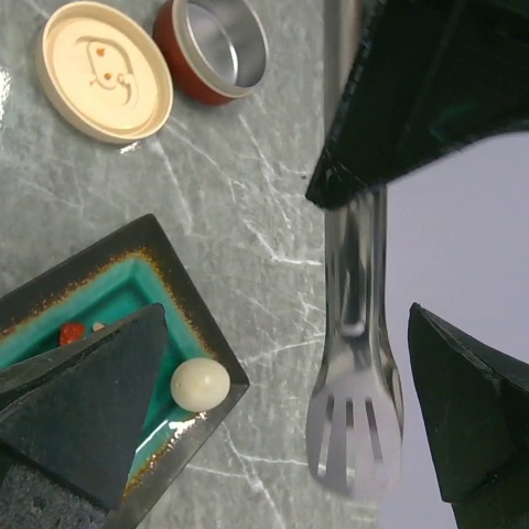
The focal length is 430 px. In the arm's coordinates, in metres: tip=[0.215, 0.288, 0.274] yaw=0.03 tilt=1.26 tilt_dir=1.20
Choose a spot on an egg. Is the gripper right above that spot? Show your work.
Egg: pixel (201, 379)
Going straight down, the gripper lands at: (25, 330)
Offset right in the image ~ 0.134 m
Offset up in the image ~ -0.039 m
Image right, in the arm's axes = (cos(yaw), sin(yaw)) = (cos(0.03), sin(0.03)) = (1.000, 0.030)
Image up, in the arm's axes = (-sin(yaw), cos(yaw)) = (-0.030, 1.000)
Move = offset right * image right + offset up * image up = 0.134 * (1.000, 0.030) + (-0.039) * (-0.030, 1.000) = (0.135, -0.035) m
Target = tip + move = (0.215, 0.288) + (0.135, -0.035) = (0.350, 0.253) m
Distance to move = sqrt(0.135**2 + (-0.035)**2) = 0.139 m
Lined up (within 0.02 m)? 0.139 >= 0.02, so no
